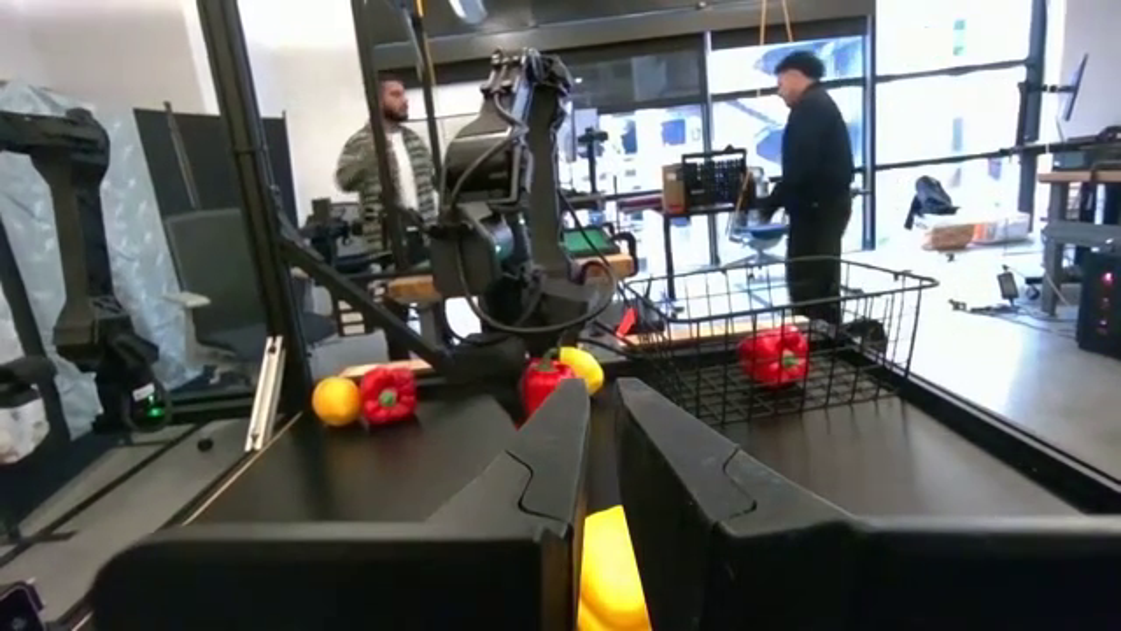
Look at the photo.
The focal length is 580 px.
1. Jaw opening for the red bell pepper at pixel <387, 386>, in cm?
6.4 centimetres
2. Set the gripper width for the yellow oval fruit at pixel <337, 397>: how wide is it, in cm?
5.6 centimetres
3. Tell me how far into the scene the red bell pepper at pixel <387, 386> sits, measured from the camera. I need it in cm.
68.9 centimetres
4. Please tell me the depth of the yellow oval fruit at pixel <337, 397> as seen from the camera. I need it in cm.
68.1 centimetres
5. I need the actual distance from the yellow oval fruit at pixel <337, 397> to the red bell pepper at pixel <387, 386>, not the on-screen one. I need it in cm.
6.0 centimetres
